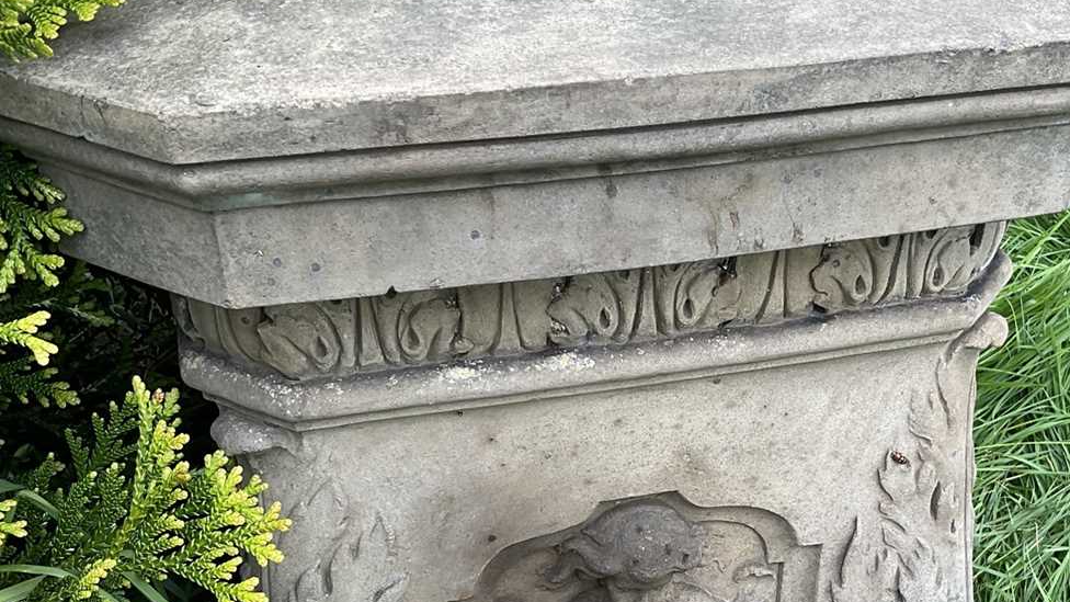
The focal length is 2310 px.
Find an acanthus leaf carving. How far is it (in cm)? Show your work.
Pixel: (591, 303)
Endpoints: (196, 342), (992, 257)
Size in pixels = √((992 - 196)² + (342 - 257)²) = 801 px
Physical size ≈ 46.4 cm
Distance from the camera = focal length × physical size / size in pixels = 2310 × 46.4 / 801 = 133.8 cm
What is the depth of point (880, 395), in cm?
146.1
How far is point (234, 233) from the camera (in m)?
1.229
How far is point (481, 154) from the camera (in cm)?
121.4
